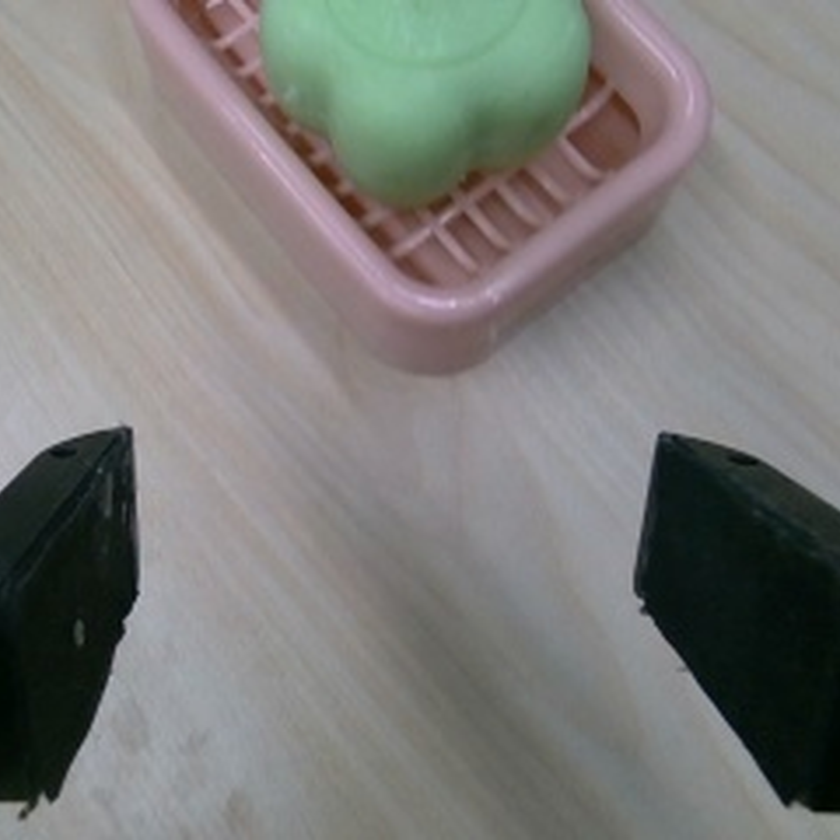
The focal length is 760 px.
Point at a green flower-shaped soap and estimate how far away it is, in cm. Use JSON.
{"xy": [435, 82], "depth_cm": 13.7}
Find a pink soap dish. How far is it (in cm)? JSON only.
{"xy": [456, 288], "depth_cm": 14.9}
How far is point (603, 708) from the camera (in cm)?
16.1
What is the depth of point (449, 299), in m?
0.148
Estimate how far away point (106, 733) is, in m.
0.169
